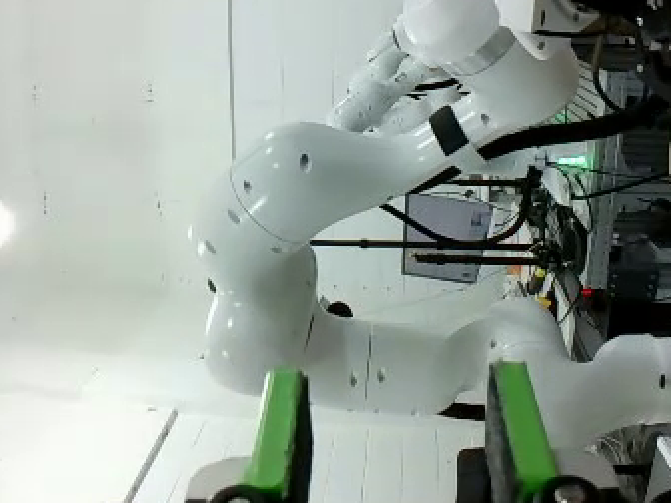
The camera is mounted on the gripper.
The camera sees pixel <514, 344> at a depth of 0.8 metres.
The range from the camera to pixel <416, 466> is 3.3 metres.
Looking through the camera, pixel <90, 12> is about 4.1 metres away.
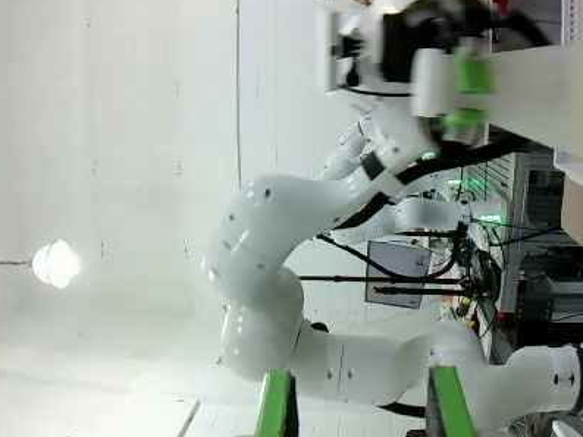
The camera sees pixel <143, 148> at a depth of 4.4 metres.
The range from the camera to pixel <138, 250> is 4.7 metres.
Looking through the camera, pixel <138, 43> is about 4.2 metres away.
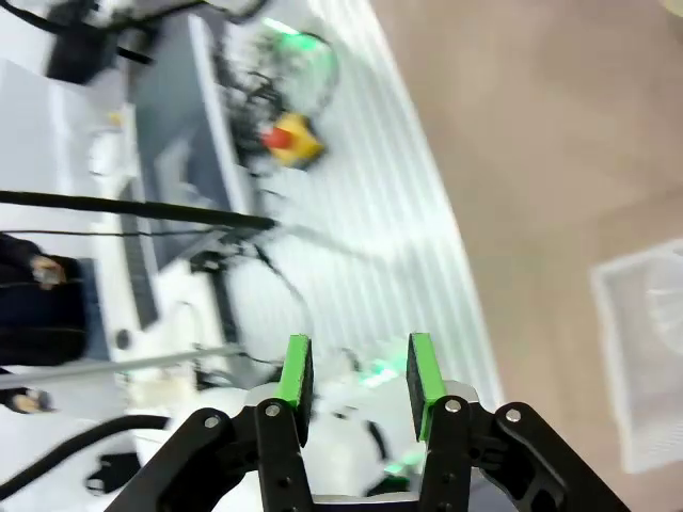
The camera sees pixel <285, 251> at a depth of 0.8 metres.
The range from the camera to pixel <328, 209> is 0.7 metres.
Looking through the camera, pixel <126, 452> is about 1.7 metres away.
